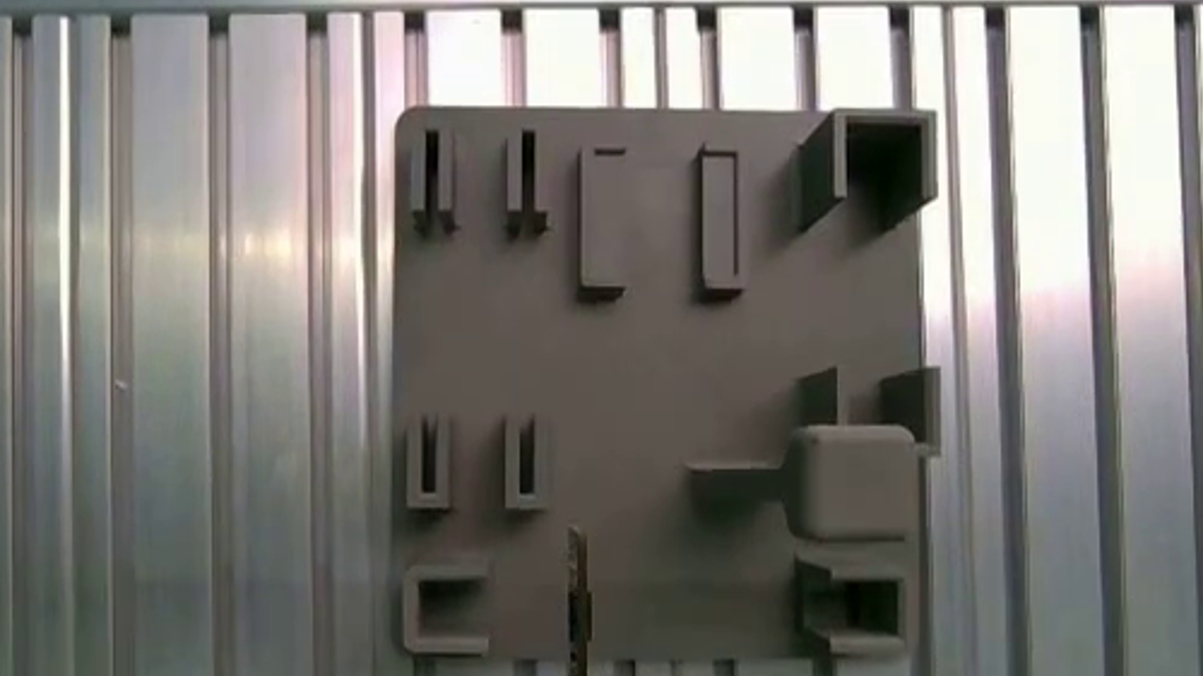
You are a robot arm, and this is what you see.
The true width of the grey fixture tray is 8in.
Judging by eye, the grey fixture tray is 15in from the camera.
